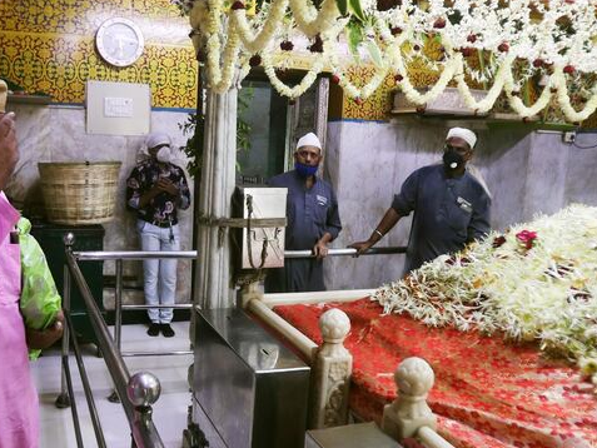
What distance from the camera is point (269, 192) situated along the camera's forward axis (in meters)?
3.18

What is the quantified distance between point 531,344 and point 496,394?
0.70m

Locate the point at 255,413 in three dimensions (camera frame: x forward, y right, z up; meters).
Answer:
(2.27, -0.17, -0.76)

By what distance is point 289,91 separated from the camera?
4307 mm

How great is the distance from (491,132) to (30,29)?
525cm

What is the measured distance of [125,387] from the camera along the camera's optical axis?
3.83ft

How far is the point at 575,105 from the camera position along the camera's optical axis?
7.15 m

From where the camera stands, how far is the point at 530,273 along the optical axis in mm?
3264

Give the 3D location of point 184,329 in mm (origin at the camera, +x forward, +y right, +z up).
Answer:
(5642, -1138, -1054)

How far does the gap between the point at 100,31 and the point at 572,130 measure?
5728 mm

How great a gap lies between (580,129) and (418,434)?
22.0ft

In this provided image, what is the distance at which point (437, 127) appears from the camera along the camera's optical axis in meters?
6.60

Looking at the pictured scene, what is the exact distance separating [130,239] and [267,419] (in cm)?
374

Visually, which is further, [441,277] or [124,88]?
[124,88]

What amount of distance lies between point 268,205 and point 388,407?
1508mm

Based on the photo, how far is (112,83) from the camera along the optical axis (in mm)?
5388

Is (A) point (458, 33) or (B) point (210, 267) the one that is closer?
(B) point (210, 267)

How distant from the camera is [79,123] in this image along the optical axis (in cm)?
536

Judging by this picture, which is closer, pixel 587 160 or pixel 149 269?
pixel 149 269

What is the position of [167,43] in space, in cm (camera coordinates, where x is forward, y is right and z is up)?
(554, -129, 177)

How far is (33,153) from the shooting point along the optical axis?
5253mm

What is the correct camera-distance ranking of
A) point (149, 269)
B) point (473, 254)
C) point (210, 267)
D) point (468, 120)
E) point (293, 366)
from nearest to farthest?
point (293, 366), point (210, 267), point (473, 254), point (149, 269), point (468, 120)

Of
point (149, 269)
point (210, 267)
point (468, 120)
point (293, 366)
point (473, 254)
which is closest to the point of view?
point (293, 366)
